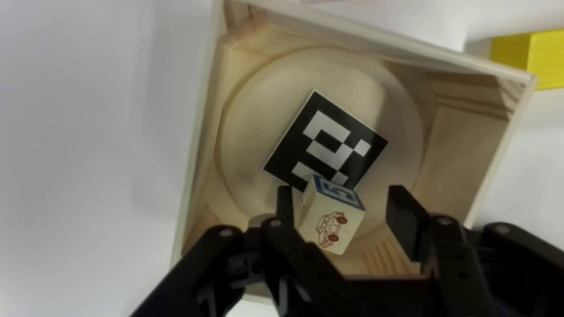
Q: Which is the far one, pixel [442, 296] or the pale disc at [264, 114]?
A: The pale disc at [264, 114]
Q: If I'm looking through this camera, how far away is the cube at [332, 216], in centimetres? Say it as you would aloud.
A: Sixteen centimetres
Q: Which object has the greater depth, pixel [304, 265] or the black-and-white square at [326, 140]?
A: The black-and-white square at [326, 140]
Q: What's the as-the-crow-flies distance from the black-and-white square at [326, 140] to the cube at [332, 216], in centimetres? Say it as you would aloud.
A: Four centimetres
